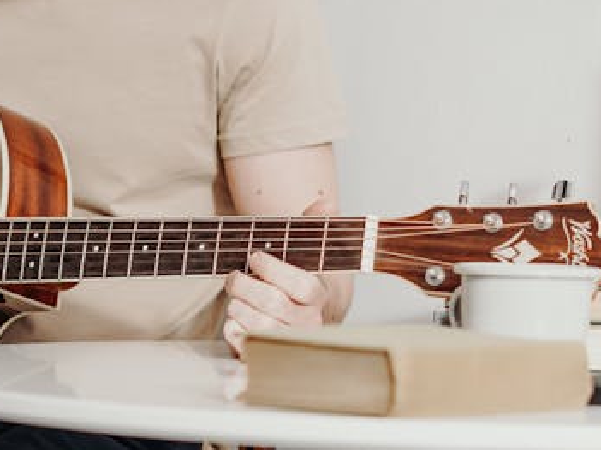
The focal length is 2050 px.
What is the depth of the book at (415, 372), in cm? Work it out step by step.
Endpoints: (244, 372), (592, 372)
True size ≈ 19.9 cm
Size in the image = 592 − 244 = 348 px
Distance = focal length × true size / size in the image = 2050 × 19.9 / 348 = 117.2 cm
